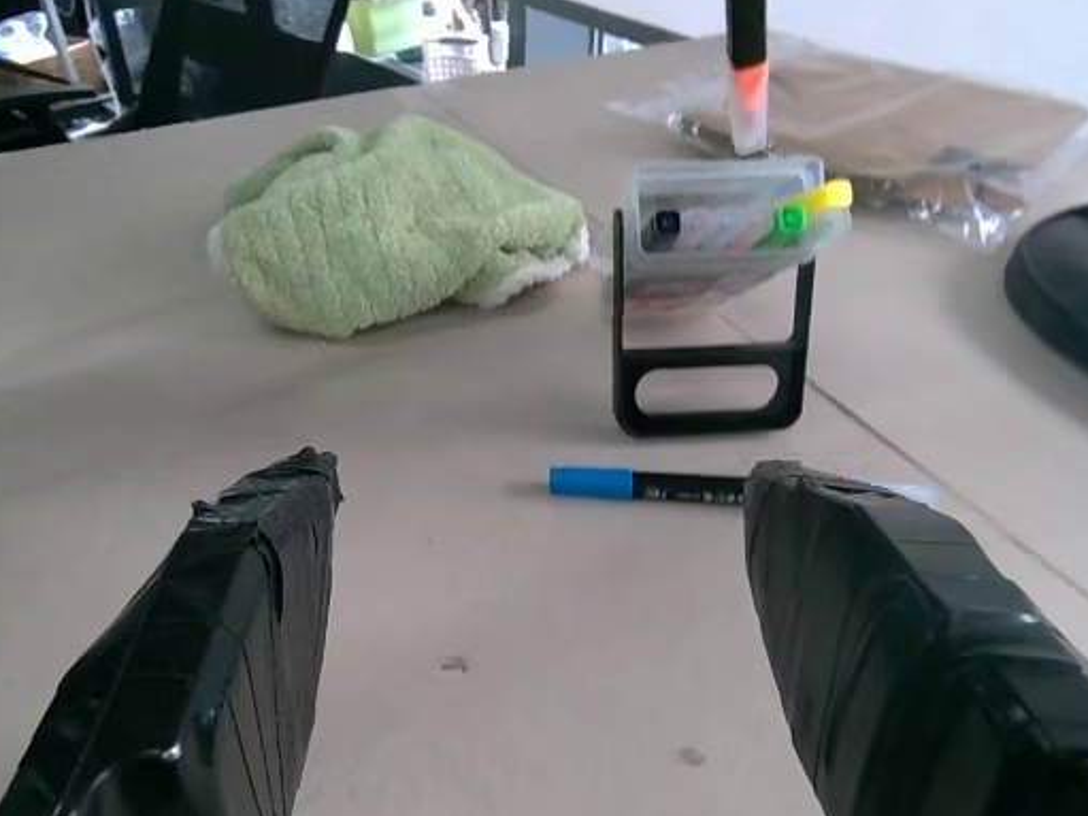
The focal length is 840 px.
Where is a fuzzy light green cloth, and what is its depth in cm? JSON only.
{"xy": [386, 220], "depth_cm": 39.9}
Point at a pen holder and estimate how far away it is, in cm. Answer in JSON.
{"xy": [712, 237], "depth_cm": 28.9}
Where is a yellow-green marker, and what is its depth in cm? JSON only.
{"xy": [803, 211], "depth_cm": 27.5}
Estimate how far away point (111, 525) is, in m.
0.309
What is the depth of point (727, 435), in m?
0.325
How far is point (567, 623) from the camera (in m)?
0.259
